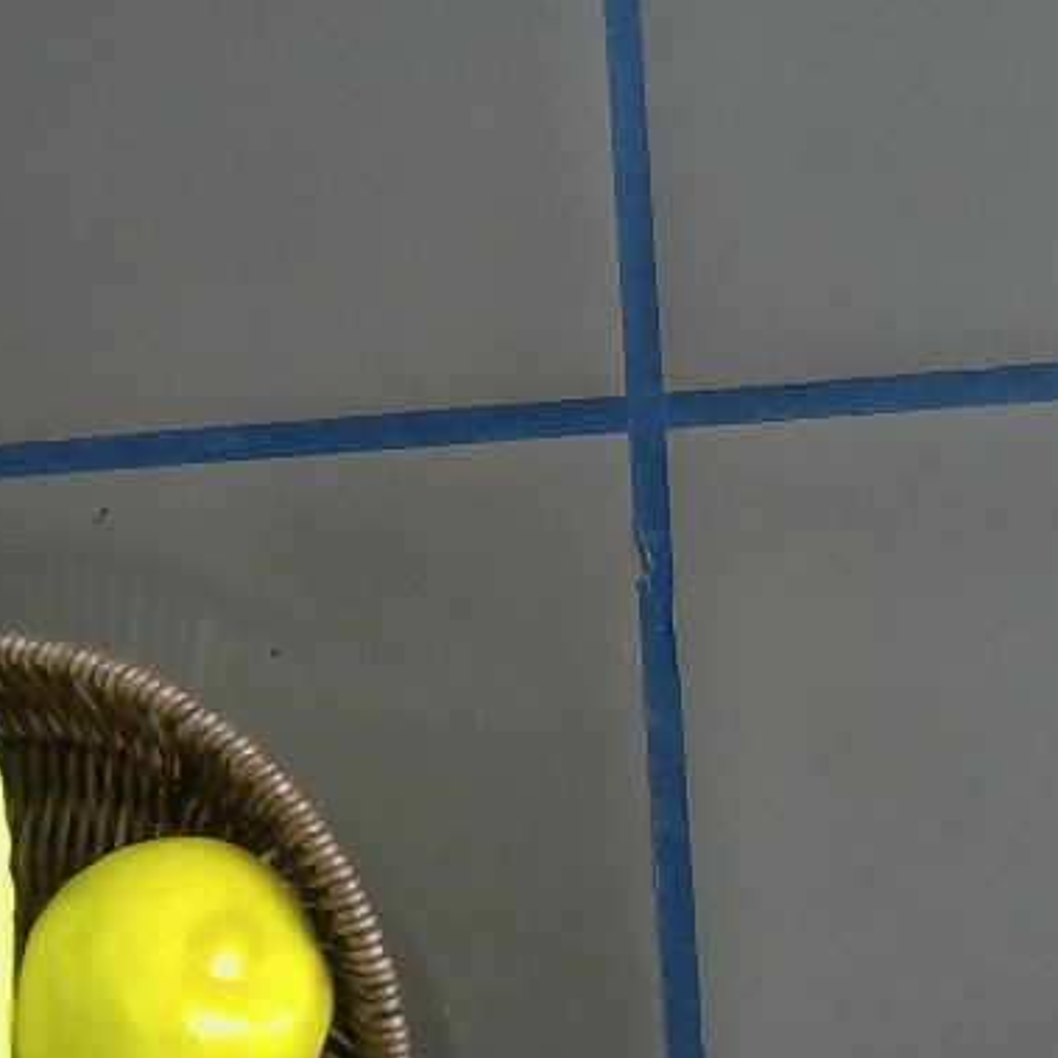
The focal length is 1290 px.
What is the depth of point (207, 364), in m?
0.365
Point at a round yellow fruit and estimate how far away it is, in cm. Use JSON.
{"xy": [180, 989], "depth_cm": 28.9}
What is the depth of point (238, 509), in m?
0.364
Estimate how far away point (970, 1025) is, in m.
0.340
